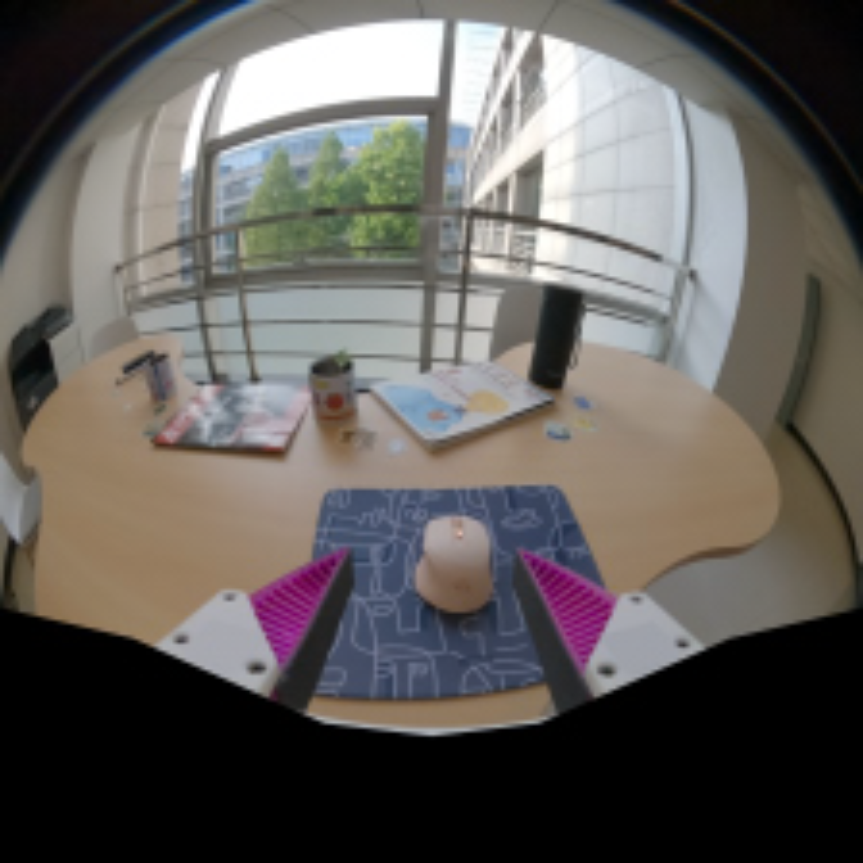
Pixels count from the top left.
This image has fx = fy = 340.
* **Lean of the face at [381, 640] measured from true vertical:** 89 degrees
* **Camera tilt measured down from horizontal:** 35 degrees
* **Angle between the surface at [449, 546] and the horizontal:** 10 degrees
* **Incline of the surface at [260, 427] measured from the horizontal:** 0 degrees
